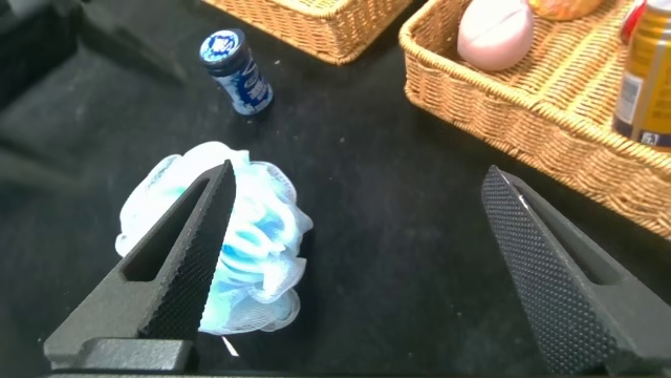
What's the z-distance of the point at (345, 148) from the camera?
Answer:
It's about 33.6 cm away.
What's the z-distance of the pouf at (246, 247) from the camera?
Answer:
It's about 21.7 cm away.
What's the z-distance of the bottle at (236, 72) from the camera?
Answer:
It's about 34.1 cm away.
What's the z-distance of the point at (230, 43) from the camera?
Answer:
It's about 33.3 cm away.
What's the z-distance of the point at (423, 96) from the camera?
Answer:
It's about 32.2 cm away.
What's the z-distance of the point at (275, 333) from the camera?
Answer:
It's about 27.2 cm away.
